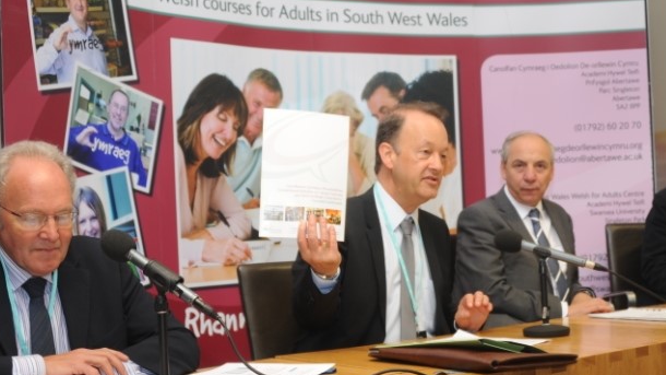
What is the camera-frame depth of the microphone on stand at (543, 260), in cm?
245.7
